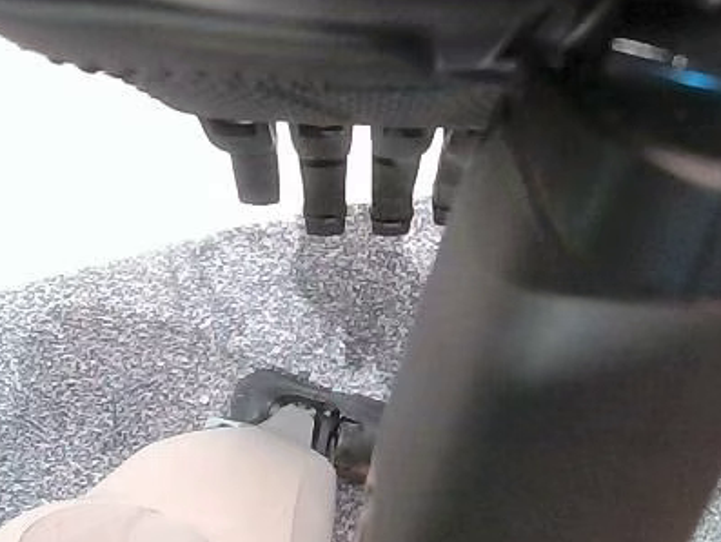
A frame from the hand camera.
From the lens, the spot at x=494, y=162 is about 6.9 centimeters away.
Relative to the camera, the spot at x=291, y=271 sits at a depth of 51.9 centimeters.
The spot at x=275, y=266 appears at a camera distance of 51.9 centimeters.
